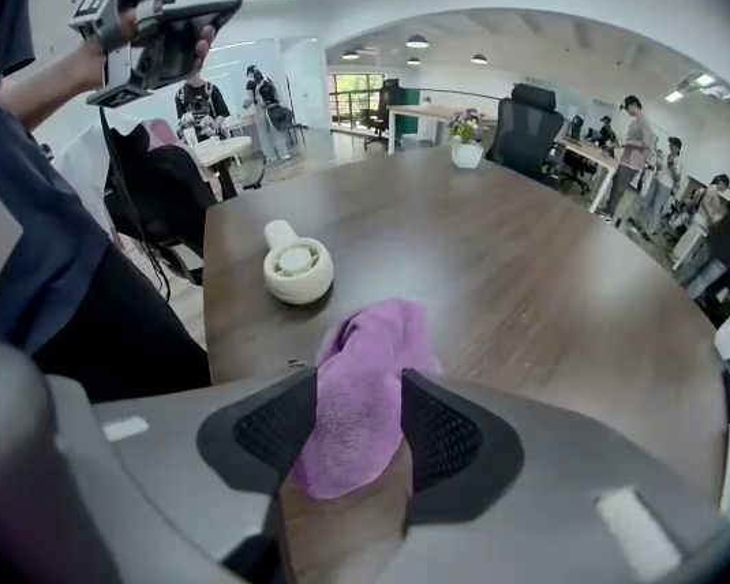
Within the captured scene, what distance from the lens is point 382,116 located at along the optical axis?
8.764 feet

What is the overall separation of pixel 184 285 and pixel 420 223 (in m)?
1.715

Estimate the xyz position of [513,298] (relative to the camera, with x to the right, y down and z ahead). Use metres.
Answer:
(0.175, 0.010, 0.214)

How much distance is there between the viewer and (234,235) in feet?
1.031

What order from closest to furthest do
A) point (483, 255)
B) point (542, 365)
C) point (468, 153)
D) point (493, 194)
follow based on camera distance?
point (542, 365)
point (483, 255)
point (493, 194)
point (468, 153)

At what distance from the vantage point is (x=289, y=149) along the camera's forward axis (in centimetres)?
339.0

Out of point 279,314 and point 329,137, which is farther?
point 329,137

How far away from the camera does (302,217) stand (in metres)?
0.336

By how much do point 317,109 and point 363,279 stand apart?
5.992m

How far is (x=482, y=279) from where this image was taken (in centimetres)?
23.4

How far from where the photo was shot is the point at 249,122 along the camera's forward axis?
2.613 m

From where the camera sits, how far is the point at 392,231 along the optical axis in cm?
29.9

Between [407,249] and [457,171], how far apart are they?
370 mm

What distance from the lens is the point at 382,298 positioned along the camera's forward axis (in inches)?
8.81

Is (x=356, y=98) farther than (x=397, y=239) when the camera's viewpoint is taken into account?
Yes

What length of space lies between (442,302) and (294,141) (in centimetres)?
512.0

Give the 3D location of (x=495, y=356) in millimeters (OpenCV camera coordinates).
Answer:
(123, 63, 175)
